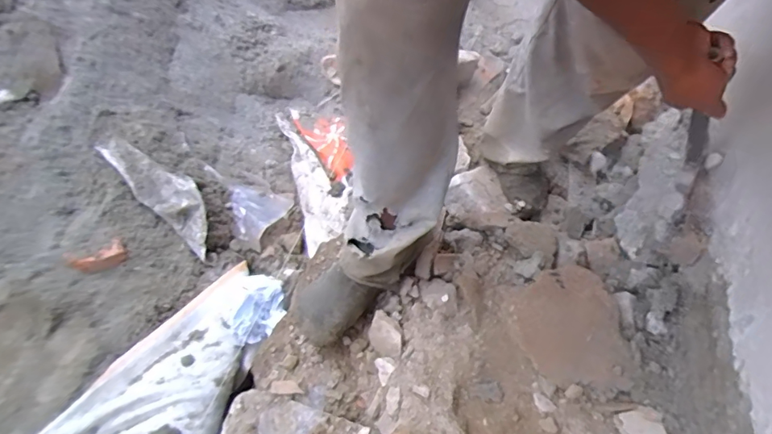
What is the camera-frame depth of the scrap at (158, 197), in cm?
83.8
